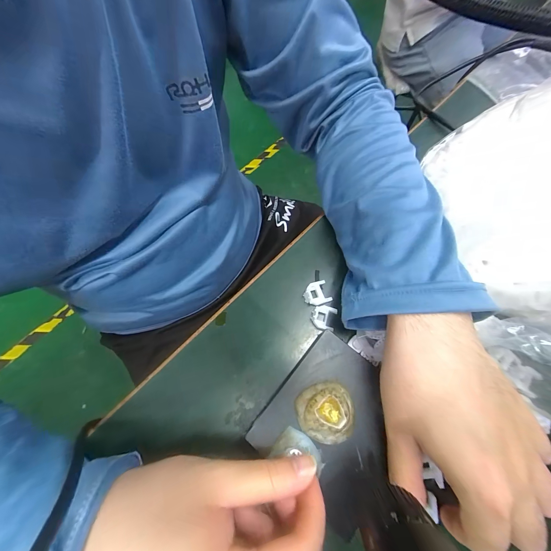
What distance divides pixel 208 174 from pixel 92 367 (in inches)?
41.88

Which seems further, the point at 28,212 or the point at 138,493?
the point at 28,212

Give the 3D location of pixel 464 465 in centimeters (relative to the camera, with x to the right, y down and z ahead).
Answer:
(9.8, 9.8, 13.0)

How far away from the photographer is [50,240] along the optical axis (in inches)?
8.19

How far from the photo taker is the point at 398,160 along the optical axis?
21.2 centimetres

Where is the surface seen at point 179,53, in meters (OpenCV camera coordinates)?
(-0.070, -0.161, 0.182)

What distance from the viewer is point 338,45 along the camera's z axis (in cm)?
21.1

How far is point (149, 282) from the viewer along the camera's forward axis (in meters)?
0.305

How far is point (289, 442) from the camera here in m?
0.177

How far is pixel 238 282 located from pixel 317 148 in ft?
0.764

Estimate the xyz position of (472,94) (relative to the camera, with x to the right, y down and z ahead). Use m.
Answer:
(0.283, -0.260, 0.360)

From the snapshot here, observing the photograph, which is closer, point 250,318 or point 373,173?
point 373,173

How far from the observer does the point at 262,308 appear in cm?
36.9

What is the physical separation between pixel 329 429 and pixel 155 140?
27.0 cm

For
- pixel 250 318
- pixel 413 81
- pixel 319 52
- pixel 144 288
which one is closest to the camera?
pixel 319 52

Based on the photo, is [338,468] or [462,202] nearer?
[338,468]

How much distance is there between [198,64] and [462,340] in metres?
0.262

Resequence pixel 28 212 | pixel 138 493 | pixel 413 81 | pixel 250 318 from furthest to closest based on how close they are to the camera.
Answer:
pixel 413 81, pixel 250 318, pixel 28 212, pixel 138 493

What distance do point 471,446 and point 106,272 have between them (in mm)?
324

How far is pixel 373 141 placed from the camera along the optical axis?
221 millimetres

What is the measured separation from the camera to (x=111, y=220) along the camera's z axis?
239mm

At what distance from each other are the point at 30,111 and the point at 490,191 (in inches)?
11.25

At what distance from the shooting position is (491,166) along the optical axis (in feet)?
0.596
